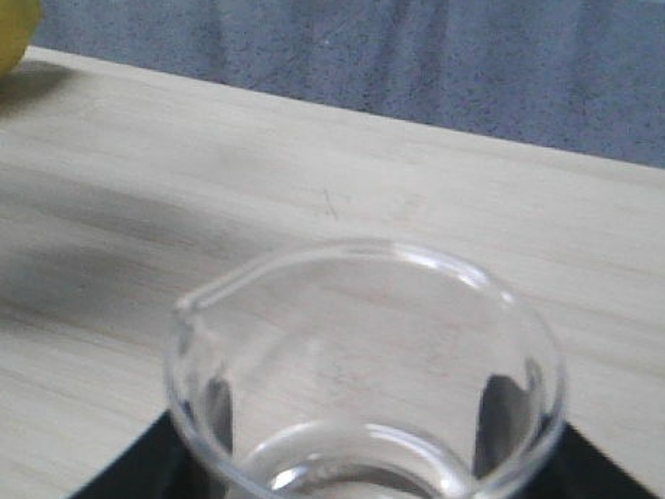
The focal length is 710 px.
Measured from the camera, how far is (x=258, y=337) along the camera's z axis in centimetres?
11.4

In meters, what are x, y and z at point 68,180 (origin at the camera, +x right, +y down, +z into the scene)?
(-0.091, -0.024, 0.249)

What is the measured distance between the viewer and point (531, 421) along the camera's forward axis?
96 mm

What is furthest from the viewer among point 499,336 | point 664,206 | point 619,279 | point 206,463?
point 664,206

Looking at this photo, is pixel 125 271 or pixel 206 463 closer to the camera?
pixel 206 463

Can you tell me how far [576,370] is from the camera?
0.565 feet

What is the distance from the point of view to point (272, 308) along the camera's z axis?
11.2 centimetres

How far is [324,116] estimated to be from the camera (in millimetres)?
296

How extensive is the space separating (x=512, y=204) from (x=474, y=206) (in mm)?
13

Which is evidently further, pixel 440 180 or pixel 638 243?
pixel 440 180

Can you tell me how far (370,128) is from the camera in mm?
287

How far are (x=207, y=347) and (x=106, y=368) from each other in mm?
77

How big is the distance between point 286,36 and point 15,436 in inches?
13.06

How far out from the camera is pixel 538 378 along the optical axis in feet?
0.524

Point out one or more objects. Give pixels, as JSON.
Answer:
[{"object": "glass beaker", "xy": [367, 412]}]

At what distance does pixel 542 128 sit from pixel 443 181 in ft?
0.355

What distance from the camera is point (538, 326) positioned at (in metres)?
0.178

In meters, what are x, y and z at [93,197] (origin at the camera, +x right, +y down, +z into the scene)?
(-0.079, -0.017, 0.240)
